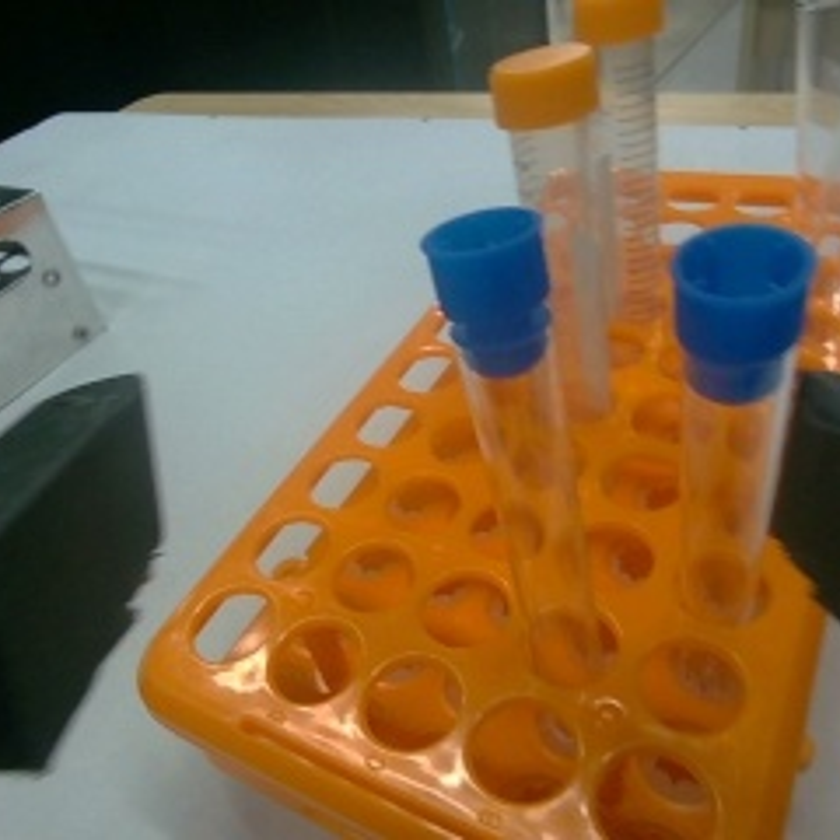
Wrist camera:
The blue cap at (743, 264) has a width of 1.4 cm.
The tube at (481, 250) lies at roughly 8.2 cm from the camera.
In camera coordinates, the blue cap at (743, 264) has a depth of 9.4 cm.
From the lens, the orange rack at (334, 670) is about 15.7 cm away.
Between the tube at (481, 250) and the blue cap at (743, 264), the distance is 3.6 cm.
